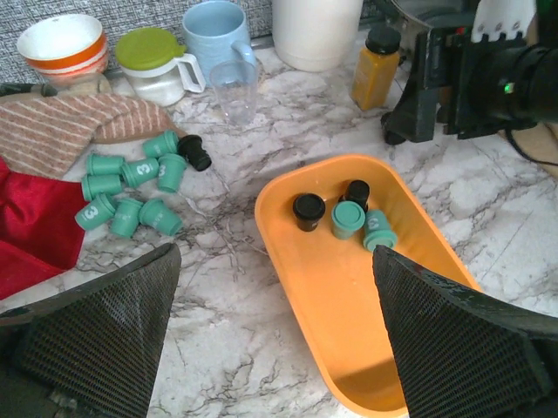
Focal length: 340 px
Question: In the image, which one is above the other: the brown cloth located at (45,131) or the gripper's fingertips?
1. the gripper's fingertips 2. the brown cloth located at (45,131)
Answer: 2.

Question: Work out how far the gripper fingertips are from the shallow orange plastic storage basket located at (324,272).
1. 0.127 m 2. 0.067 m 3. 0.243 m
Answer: 3.

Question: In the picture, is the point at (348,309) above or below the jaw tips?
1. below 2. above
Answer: 1.

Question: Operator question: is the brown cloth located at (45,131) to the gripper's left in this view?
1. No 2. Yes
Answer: 2.

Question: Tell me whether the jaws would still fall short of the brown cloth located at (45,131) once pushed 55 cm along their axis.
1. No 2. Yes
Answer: 1.

